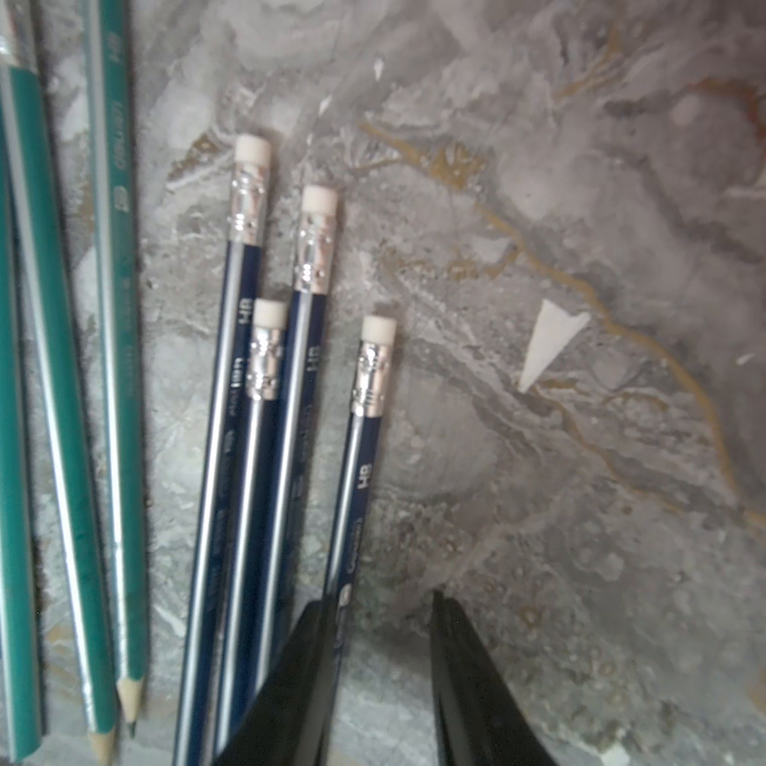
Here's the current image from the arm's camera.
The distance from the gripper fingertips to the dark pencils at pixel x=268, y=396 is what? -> I'd put it at 5.4 centimetres.
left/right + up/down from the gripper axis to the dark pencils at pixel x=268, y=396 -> It's 2.7 centimetres left and 4.3 centimetres up in the gripper's frame.
